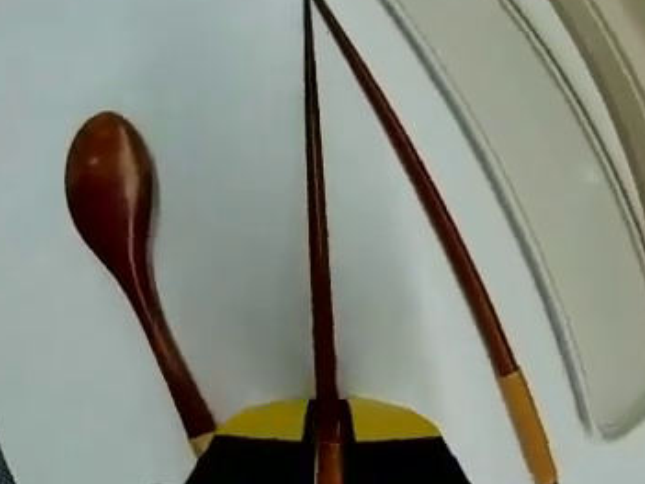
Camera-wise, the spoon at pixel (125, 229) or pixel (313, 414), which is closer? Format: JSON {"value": "pixel (313, 414)"}
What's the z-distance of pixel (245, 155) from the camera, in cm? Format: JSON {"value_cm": 13.3}
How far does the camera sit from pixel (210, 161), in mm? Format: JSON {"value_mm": 134}
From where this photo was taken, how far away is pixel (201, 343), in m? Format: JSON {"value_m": 0.127}
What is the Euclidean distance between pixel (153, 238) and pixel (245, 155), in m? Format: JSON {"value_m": 0.045}
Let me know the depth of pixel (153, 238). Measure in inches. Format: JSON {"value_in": 5.2}
